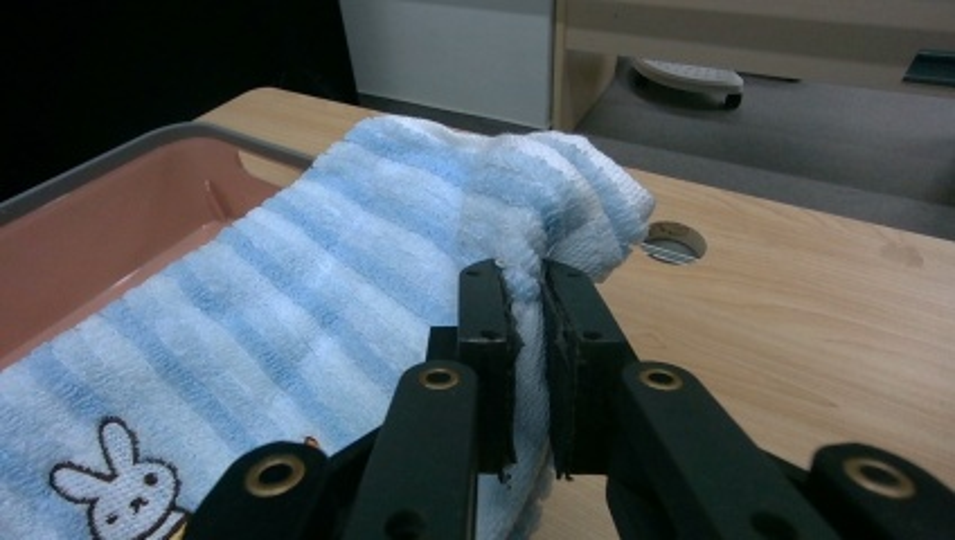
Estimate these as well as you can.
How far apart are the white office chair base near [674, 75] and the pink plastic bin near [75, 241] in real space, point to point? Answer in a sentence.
The distance is about 1761 millimeters.
